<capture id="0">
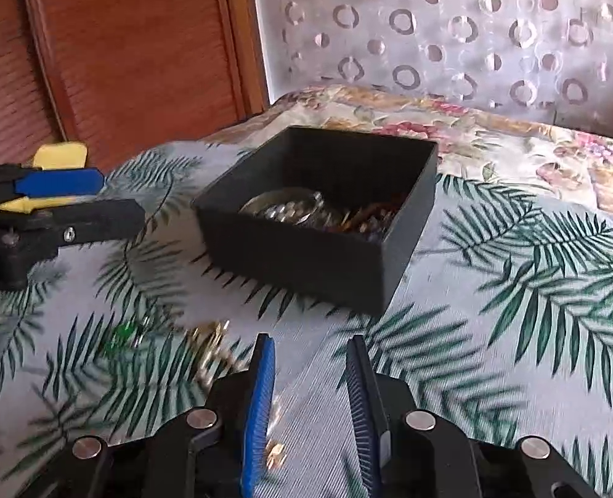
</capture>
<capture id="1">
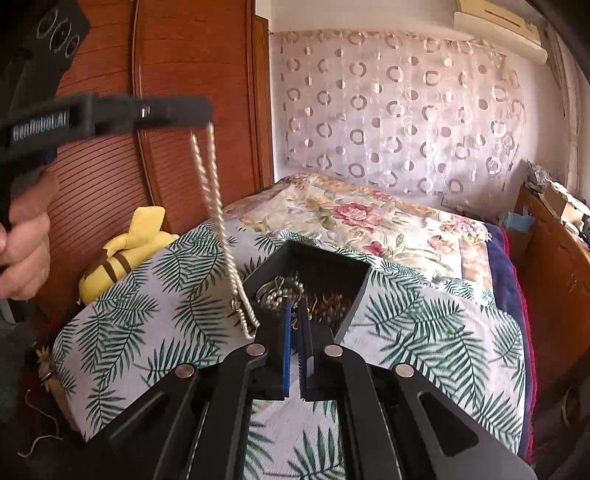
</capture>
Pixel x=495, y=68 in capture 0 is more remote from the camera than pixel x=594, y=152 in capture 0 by seventy centimetres.
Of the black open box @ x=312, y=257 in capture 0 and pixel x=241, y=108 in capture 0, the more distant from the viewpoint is pixel x=241, y=108 in capture 0.
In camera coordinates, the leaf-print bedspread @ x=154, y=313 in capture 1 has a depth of twenty-nine centimetres.
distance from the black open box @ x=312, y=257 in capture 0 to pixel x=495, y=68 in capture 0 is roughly one hundred ninety-eight centimetres
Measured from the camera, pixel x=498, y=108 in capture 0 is one hundred seventy-six centimetres away.
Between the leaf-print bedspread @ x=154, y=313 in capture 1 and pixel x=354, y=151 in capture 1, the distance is two hundred five centimetres.
